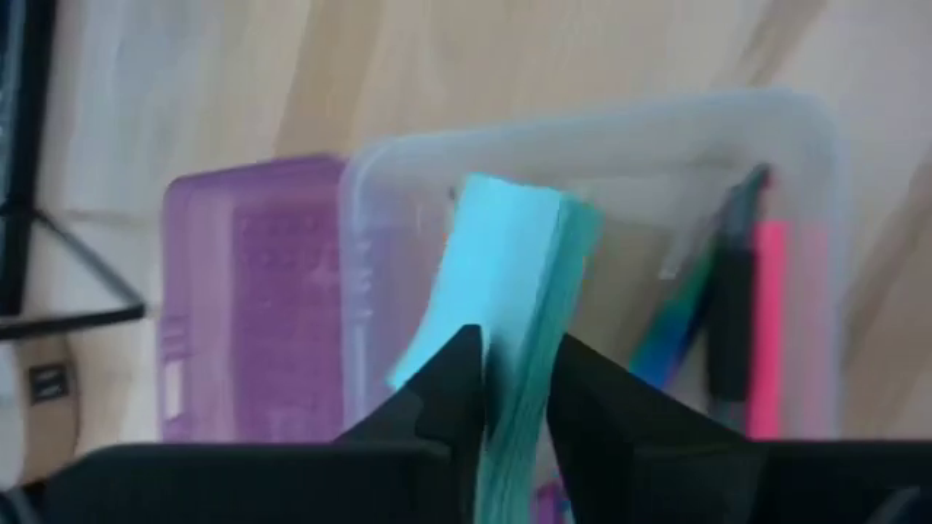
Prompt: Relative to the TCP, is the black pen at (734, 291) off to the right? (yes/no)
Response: yes

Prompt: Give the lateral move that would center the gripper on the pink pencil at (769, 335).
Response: right by 7 cm

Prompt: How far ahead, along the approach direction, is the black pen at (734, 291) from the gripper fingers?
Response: 2 cm

